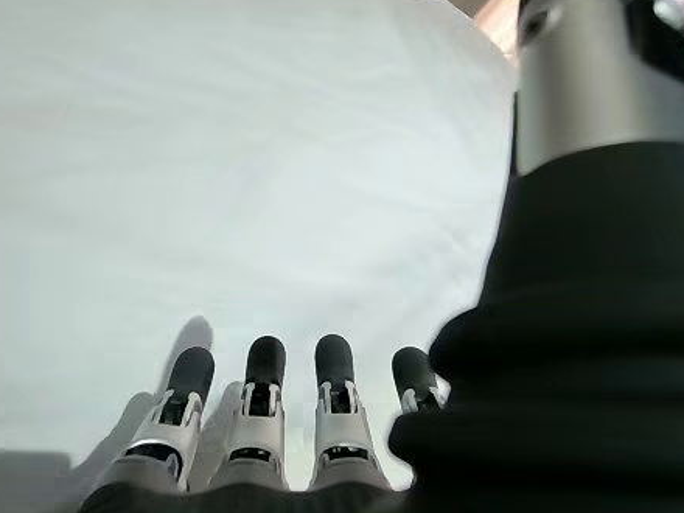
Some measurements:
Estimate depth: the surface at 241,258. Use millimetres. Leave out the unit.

276

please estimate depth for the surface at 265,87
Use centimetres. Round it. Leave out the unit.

41

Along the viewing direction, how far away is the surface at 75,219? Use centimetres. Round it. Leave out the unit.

23

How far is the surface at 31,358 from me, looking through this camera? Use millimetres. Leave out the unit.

192

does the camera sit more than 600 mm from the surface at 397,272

No.

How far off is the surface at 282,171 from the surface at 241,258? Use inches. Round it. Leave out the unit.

4

